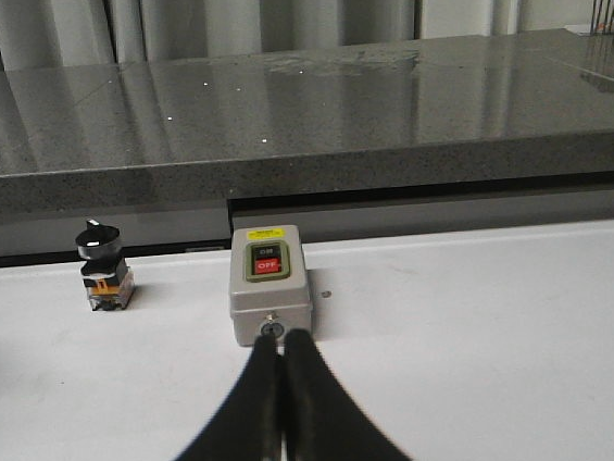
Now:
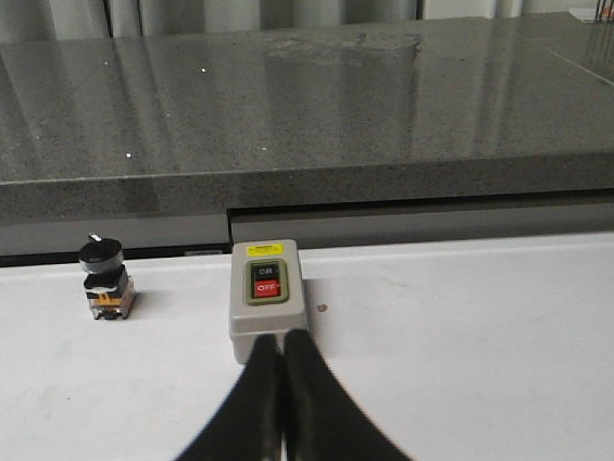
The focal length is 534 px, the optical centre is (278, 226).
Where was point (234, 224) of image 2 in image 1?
[235, 218]
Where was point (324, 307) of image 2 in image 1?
[328, 293]
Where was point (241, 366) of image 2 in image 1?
[242, 351]
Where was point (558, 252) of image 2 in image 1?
[568, 238]
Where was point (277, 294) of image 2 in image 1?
[278, 270]
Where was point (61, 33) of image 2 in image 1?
[67, 60]
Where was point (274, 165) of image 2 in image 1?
[274, 153]
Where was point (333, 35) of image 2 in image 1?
[332, 54]
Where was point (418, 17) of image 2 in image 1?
[416, 38]
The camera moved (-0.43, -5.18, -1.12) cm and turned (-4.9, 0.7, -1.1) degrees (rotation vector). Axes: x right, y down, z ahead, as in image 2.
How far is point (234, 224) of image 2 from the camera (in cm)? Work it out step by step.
In image 1: (235, 218)
Lens distortion: small
Corrected for the turn = (235, 218) rotated by (4.9, -0.7, 1.1) degrees = (229, 171)
Shift in y = 171 − 224 = -53 px
Pixels from centre = 171 − 226 = -55 px
Depth = (focal length × move down − pixels from centre × move ahead) ÷ shift = (534 × (-5.18) − (-55) × (-1.12)) ÷ (-53) = (-2766.12 − 61.6) ÷ (-53) = -2827.72 ÷ (-53) = 53.4 cm
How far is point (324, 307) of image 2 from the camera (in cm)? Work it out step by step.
In image 1: (328, 293)
Lens distortion: small
Corrected for the turn = (328, 293) rotated by (4.9, -0.7, 1.1) degrees = (320, 248)
Shift in y = 248 − 307 = -59 px
Pixels from centre = 248 − 226 = 22 px
Depth = (focal length × move down − pixels from centre × move ahead) ÷ shift = (534 × (-5.18) − 22 × (-1.12)) ÷ (-59) = (-2766.12 − (-24.64)) ÷ (-59) = -2741.48 ÷ (-59) = 46.5 cm
